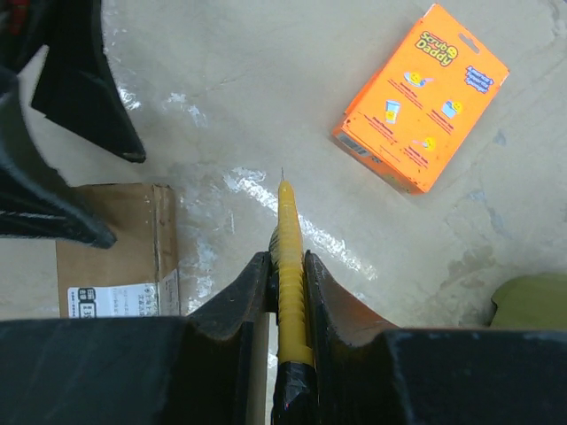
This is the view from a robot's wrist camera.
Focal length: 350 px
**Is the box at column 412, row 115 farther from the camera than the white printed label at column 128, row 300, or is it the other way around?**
box

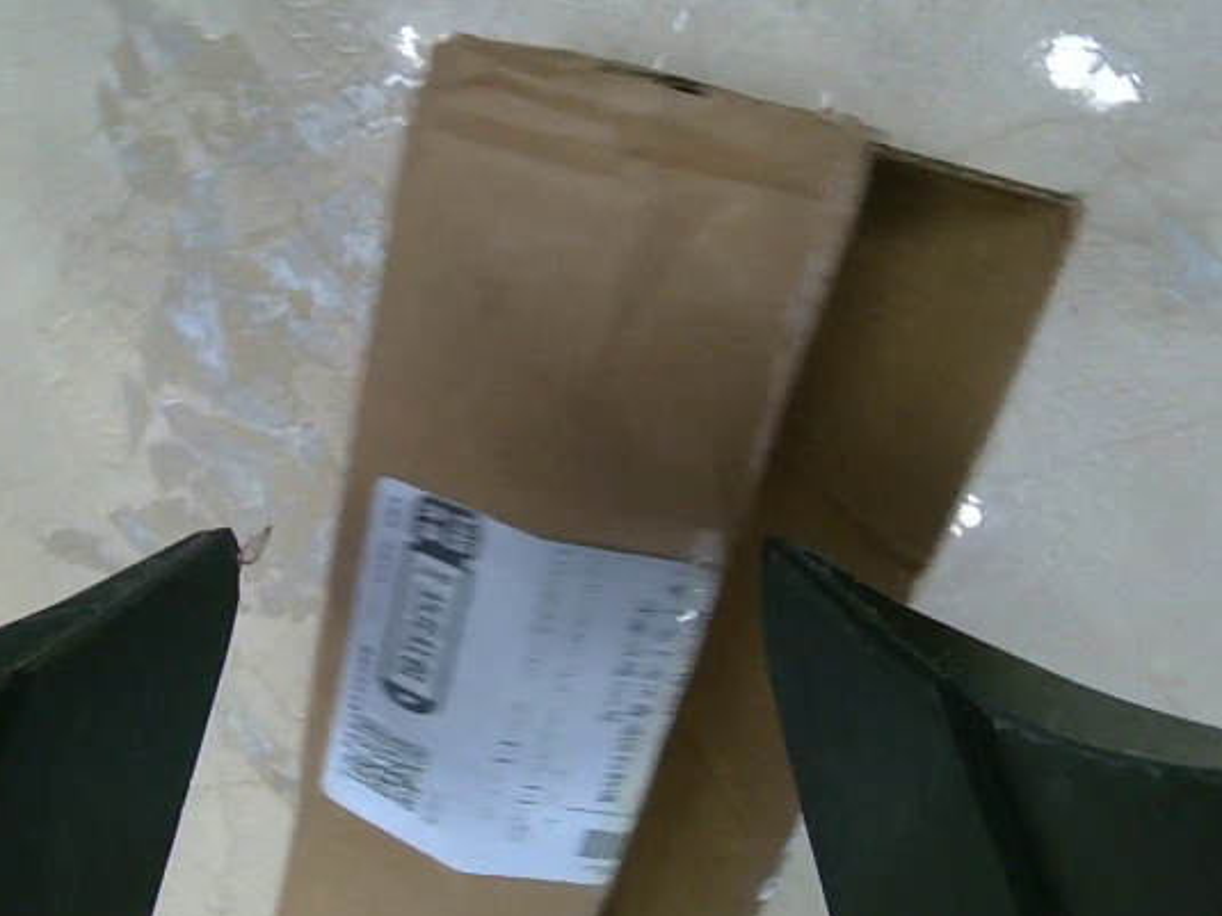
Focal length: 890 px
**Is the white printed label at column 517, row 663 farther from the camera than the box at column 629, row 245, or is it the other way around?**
white printed label

